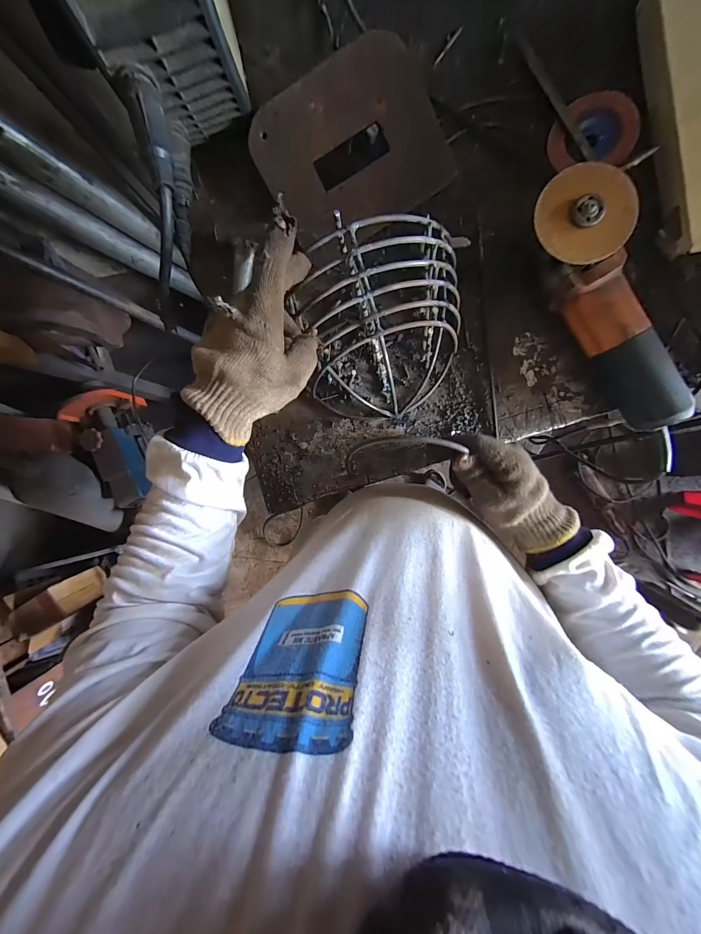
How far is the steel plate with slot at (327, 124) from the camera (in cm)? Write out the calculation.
Opposite edges: (268, 189), (427, 89)
Physical size ≈ 23.4 cm
Apparent size = √((427 - 268)² + (189 - 89)²) = 188 px
Focal length ≈ 320 px
Depth = focal length · physical size / apparent size = 320 · 23.4 / 188 = 39.8 cm
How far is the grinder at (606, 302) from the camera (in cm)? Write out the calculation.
Opposite edges: (574, 164), (647, 431)
Physical size ≈ 31.3 cm
Apparent size = √((647 - 574)² + (431 - 164)²) = 277 px
Depth = focal length · physical size / apparent size = 320 · 31.3 / 277 = 36.2 cm
